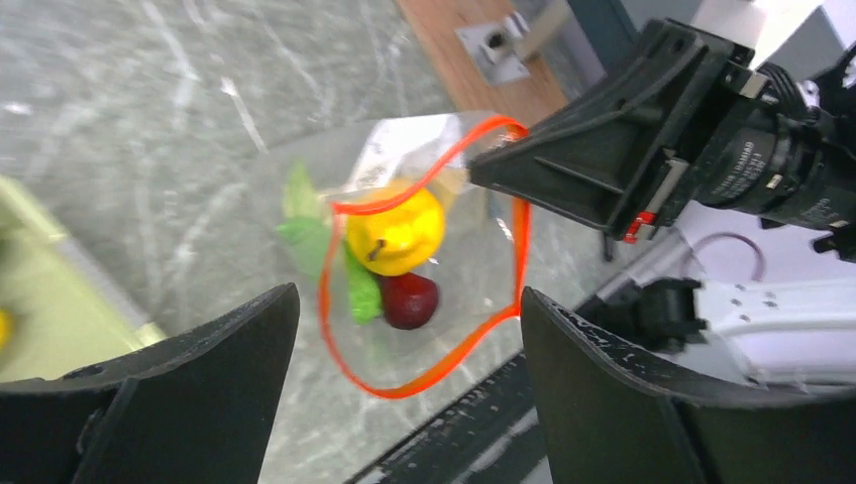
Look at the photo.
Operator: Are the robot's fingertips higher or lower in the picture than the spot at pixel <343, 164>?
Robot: In the picture, the robot's fingertips appear lower than the spot at pixel <343, 164>.
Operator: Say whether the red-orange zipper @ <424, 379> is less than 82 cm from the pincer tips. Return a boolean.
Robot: true
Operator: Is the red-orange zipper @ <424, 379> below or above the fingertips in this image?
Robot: In the image, the red-orange zipper @ <424, 379> is below the fingertips.
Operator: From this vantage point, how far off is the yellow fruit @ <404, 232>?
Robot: It's about 29.0 cm away.
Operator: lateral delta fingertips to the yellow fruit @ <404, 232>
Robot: 1.0 cm left or so.
